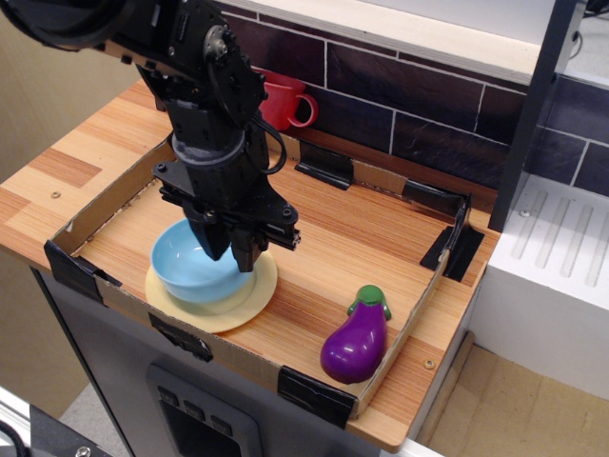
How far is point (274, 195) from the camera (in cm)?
35.1
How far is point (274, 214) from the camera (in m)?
0.343
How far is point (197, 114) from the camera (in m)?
0.290
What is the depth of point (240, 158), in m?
0.331
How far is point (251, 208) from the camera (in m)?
0.346
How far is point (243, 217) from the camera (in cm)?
36.5
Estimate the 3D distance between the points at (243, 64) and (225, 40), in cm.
2.1
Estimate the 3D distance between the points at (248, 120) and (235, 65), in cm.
3.9
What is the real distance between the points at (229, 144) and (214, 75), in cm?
5.6
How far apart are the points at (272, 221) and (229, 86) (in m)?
0.092
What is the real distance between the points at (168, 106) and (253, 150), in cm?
6.6
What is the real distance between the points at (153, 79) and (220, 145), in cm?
4.6
